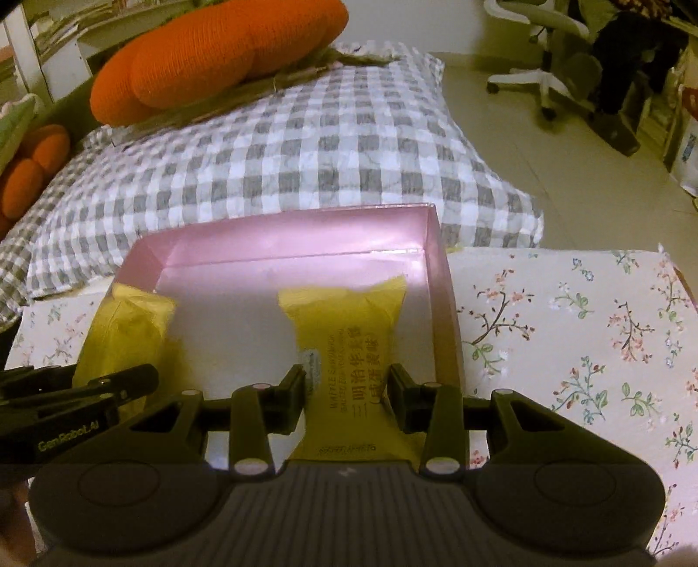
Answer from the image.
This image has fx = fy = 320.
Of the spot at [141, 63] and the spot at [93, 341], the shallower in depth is the spot at [93, 341].
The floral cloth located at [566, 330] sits 7.3 in from the camera.
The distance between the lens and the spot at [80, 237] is 10.1 in.
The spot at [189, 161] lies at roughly 10.0 in from the camera.
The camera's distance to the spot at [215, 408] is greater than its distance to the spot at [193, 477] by 1.4 in.
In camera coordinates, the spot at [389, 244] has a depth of 9.4 in.
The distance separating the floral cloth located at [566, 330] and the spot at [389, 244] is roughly 5.7 in.
